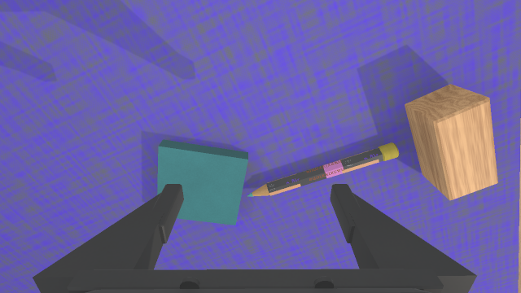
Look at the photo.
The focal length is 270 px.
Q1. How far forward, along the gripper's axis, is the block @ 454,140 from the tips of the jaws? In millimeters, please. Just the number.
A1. 31

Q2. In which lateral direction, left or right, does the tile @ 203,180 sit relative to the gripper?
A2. left

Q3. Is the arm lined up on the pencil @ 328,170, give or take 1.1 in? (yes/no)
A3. no

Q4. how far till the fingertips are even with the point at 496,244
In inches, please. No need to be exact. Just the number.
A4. 3

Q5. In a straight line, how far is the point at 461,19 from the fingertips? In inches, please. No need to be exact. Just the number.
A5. 6

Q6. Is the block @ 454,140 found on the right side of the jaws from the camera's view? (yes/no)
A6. yes

